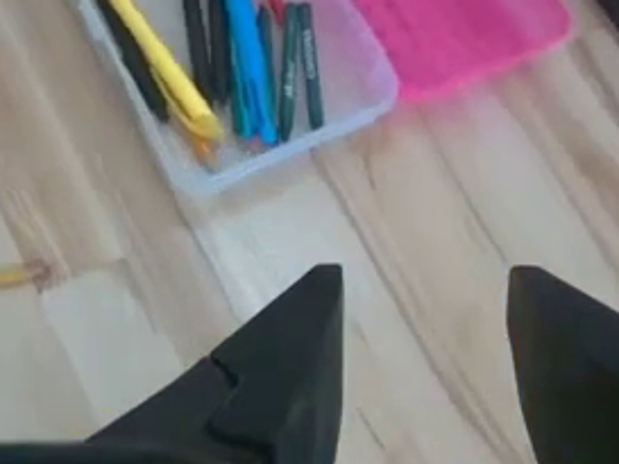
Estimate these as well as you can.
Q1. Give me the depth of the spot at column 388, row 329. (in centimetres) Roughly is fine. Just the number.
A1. 39

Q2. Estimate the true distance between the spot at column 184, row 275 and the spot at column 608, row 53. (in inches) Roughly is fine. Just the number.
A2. 12

